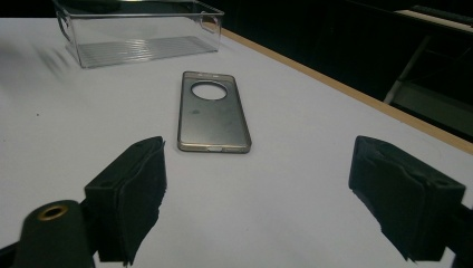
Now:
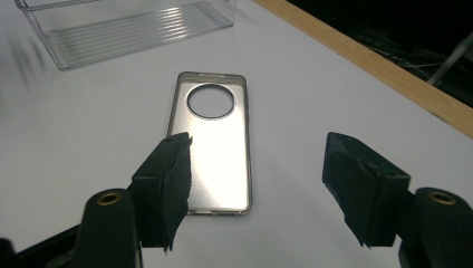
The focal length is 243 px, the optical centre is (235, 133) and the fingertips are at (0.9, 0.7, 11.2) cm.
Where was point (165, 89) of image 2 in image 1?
[172, 83]
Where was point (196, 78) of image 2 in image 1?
[196, 77]
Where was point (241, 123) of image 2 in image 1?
[234, 103]
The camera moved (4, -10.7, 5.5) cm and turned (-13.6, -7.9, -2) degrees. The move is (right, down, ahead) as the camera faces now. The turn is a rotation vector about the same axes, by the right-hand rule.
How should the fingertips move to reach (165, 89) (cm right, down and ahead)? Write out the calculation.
In image 1: (172, 83)
Lens distortion: small
With the camera's turn undone = (172, 83) rotated by (13.6, 7.9, 2) degrees = (206, 19)
Shift in y = 19 - 89 = -70 px
Pixels from centre = 19 - 133 = -114 px
Depth = (focal length * move down - pixels from centre * move ahead) / shift = (243 * (-10.7) - (-114) * 5.5) / (-70) = (-2600.1 - (-627)) / (-70) = -1973.1 / (-70) = 28.2 cm
Right of the camera = (x - centre x) * depth / focal length = (165 - 235) * 28.2 / 243 = -8.1 cm
Down from the camera = (y - centre y) * depth / focal length = (89 - 133) * 28.2 / 243 = -5.1 cm
Offset = (right, down, depth) - fingertips = (-8.1, -5.1, 28.2) - (0.9, 0.7, 11.2) = (-9.0, -5.8, 17.0) cm
Between the fingers? no
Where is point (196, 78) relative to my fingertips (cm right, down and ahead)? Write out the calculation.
In image 1: (196, 77)
Lens distortion: small
With the camera's turn undone = (196, 77) rotated by (13.6, 7.9, 2) degrees = (231, 12)
Shift in y = 12 - 78 = -66 px
Pixels from centre = 12 - 133 = -121 px
Depth = (focal length * move down - pixels from centre * move ahead) / shift = (243 * (-10.7) - (-121) * 5.5) / (-66) = (-2600.1 - (-665.5)) / (-66) = -1934.6 / (-66) = 29.3 cm
Right of the camera = (x - centre x) * depth / focal length = (196 - 235) * 29.3 / 243 = -4.7 cm
Down from the camera = (y - centre y) * depth / focal length = (78 - 133) * 29.3 / 243 = -6.6 cm
Offset = (right, down, depth) - fingertips = (-4.7, -6.6, 29.3) - (0.9, 0.7, 11.2) = (-5.6, -7.3, 18.1) cm
Between the fingers? no
